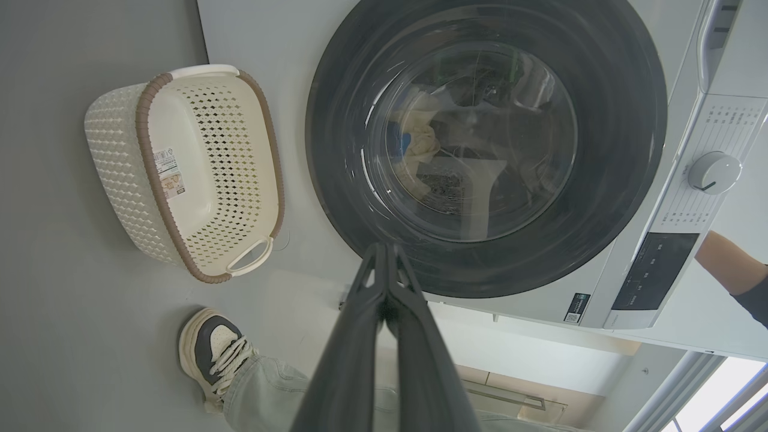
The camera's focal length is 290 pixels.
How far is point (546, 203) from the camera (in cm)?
43.4
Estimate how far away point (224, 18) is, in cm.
44.8
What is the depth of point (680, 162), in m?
0.371
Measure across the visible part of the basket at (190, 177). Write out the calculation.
Actual size ~ 24.6 cm
Opposite edges: (112, 204), (276, 149)
Size in the image = sqrt((276 - 112)**2 + (204 - 149)**2) = 173 px
